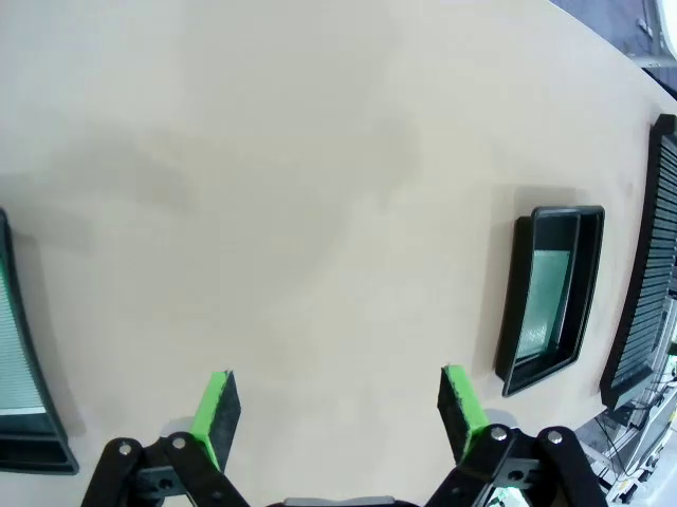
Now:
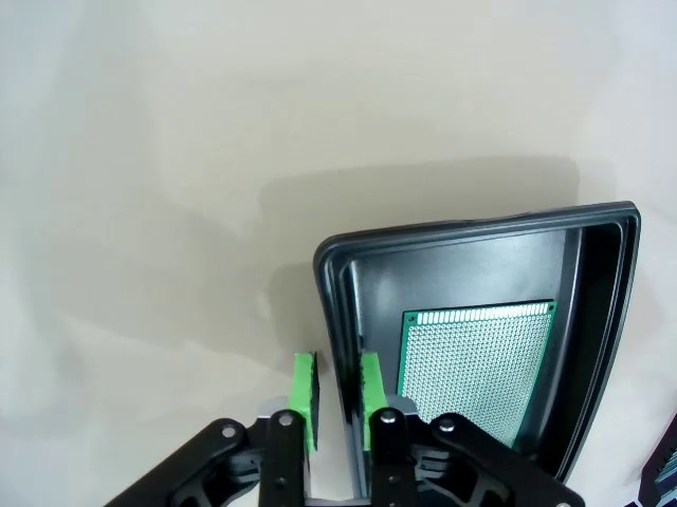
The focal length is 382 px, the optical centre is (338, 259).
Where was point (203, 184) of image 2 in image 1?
[476, 183]
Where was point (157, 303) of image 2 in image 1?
[443, 241]
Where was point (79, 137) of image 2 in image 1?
[427, 145]
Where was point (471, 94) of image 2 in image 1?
[551, 160]
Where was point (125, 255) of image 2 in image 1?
[436, 213]
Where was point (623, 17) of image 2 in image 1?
[597, 125]
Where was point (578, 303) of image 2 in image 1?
[577, 252]
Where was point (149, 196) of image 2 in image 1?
[454, 185]
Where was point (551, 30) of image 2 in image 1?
[575, 134]
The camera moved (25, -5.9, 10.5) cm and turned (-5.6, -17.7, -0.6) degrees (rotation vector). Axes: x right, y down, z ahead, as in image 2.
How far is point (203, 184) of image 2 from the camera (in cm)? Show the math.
Match in image 1: (476, 183)
Lens distortion: too large to triangulate
Depth by eye ≈ 13.7 cm
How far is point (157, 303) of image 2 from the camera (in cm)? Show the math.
Match in image 1: (443, 241)
Lens distortion: too large to triangulate
Depth by eye ≈ 15.2 cm
